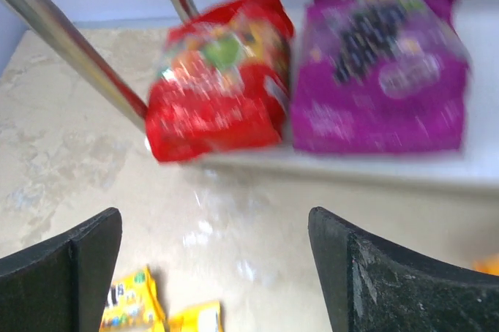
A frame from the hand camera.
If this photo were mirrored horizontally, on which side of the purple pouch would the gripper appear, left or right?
right

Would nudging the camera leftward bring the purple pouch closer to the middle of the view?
no

